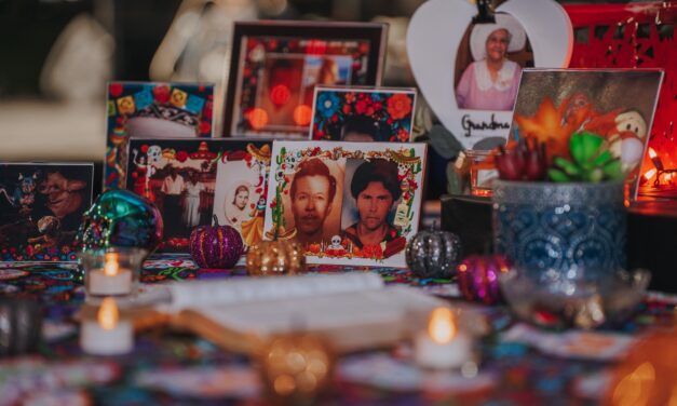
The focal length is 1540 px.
Measured side to side, is the photo of smiling woman at pixel (491, 66) larger than 0.18 m? Yes or no?
Answer:
No
The black framed photo at pixel (294, 71), length end to end?
Answer:
close to 0.2 m
When you look at this picture and think about how far things are from the camera, which would you say is nearer, the blue ceramic pot or the framed photograph at pixel (346, 200)?
Answer:
The blue ceramic pot is nearer.
Does the framed photograph at pixel (346, 200) measure less than 0.27 m from side to side? Yes or no?
Answer:
Yes
how far away is the black framed photo at pixel (294, 71) from the camera in this shot
Answer:
Maybe 1.9 m.
